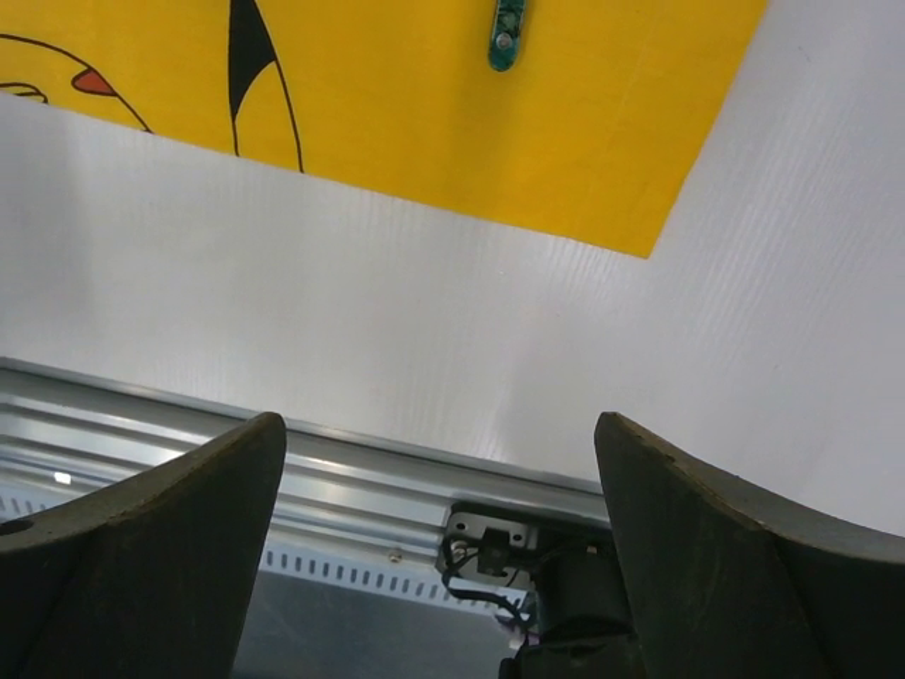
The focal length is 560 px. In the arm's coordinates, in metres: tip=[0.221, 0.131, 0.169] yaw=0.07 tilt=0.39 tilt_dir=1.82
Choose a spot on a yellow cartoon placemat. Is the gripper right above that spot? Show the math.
Yellow cartoon placemat: at (576, 142)
Where the gripper would land: (465, 240)
Offset right in the picture ≈ 0.051 m
Offset up in the picture ≈ 0.051 m
Picture right, in the arm's axes = (cos(yaw), sin(yaw)) = (cos(0.07), sin(0.07)) = (0.998, 0.070)
Picture up, in the arm's axes = (-sin(yaw), cos(yaw)) = (-0.070, 0.998)
Move = offset right × picture right + offset up × picture up = 0.051 × (0.998, 0.070) + 0.051 × (-0.070, 0.998) = (0.047, 0.054) m
New position = tip + move = (0.221, 0.131) + (0.047, 0.054) = (0.268, 0.185) m
Length of the move = √(0.047² + 0.054²) = 0.072 m
Lined up (within 0.02 m)? 0.072 ≥ 0.02, so no
